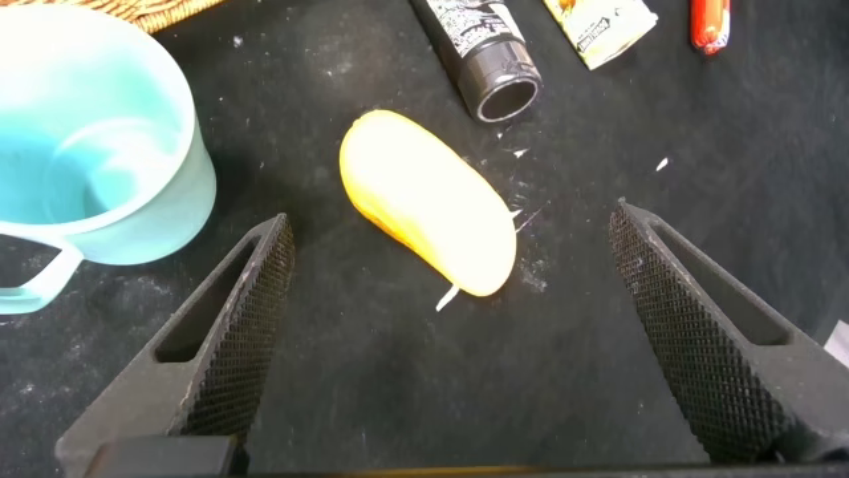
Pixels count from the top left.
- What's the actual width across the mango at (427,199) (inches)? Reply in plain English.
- The mango at (427,199) measures 2.2 inches across.
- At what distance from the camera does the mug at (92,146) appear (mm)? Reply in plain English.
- Measured from the camera, the mug at (92,146) is 208 millimetres away.
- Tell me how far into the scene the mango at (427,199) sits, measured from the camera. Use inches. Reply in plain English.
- From where the picture was taken, the mango at (427,199) is about 8.7 inches away.
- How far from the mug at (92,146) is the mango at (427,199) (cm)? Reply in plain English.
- The vector from the mango at (427,199) to the mug at (92,146) has a length of 16.7 centimetres.
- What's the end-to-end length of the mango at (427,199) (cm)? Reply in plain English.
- In the real world, the longest dimension of the mango at (427,199) is about 11.6 centimetres.
